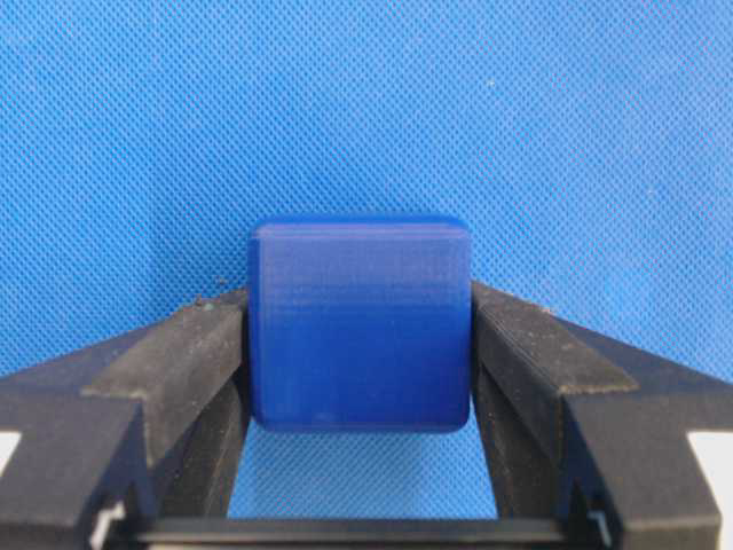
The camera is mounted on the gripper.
### Is the blue block at pixel (361, 324) nearer the camera than the blue cloth at pixel (573, 127), or is it the reverse?
The blue block.

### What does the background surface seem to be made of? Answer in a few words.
Woven-looking or textured fabric.

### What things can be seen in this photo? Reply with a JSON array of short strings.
["blue block", "blue textured cloth", "two dark gripper fingers"]

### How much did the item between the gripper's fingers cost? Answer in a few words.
Can't tell from the photo.

